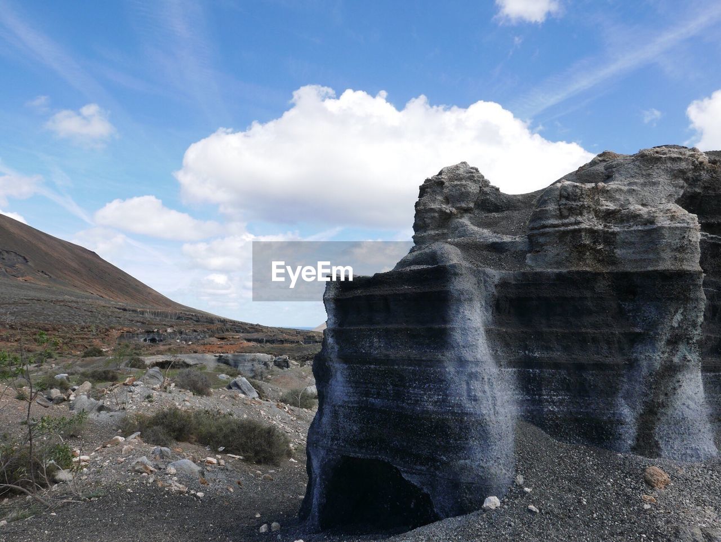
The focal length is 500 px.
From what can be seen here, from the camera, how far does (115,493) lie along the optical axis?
26.8 ft

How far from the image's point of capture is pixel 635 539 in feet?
15.4

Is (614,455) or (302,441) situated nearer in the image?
(614,455)

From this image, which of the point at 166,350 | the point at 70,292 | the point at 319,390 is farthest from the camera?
the point at 70,292

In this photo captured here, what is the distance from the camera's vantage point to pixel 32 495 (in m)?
7.41

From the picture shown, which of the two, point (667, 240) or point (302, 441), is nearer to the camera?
point (667, 240)

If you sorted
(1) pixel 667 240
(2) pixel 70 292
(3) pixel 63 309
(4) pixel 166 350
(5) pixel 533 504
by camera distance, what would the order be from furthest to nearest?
1. (2) pixel 70 292
2. (3) pixel 63 309
3. (4) pixel 166 350
4. (1) pixel 667 240
5. (5) pixel 533 504

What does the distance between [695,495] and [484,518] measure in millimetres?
2259

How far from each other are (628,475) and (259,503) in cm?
614

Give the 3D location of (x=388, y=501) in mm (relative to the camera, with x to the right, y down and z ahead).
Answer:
(343, 2834, 6188)

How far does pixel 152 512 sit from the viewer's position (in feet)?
25.4

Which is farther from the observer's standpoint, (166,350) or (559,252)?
(166,350)

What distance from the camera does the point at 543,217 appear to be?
646cm

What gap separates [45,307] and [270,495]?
39.7 meters

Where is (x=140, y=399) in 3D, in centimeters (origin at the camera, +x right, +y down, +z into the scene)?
(-609, 356, 1391)

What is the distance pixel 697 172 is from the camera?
23.9ft

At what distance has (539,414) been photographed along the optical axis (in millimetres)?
5926

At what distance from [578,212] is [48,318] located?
41937mm

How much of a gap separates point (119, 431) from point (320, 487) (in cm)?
711

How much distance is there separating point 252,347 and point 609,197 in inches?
1262

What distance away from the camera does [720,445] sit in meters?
6.03

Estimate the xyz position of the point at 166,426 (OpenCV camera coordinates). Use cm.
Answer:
(-448, 359, 1159)

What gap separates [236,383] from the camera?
18.3 metres
